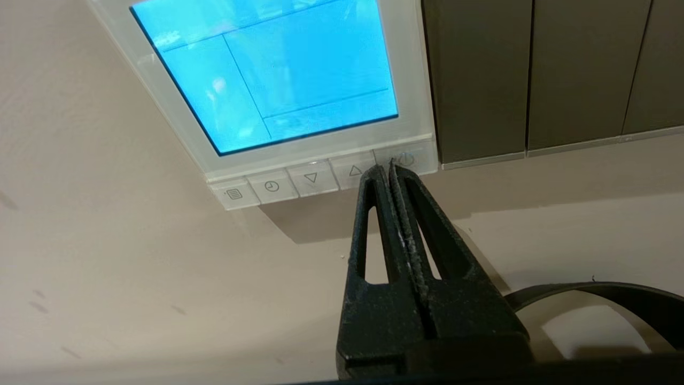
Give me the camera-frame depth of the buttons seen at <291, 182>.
about 12.7 centimeters
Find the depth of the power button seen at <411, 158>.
about 11.7 centimeters
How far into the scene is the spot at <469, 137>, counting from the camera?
about 11.3 centimeters
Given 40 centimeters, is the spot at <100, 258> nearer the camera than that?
yes
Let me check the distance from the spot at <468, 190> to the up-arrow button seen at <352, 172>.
about 5.7 centimeters
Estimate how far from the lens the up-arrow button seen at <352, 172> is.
about 12.3 centimeters
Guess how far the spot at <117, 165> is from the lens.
about 14.4 centimeters
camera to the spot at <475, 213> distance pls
about 15.7 centimeters
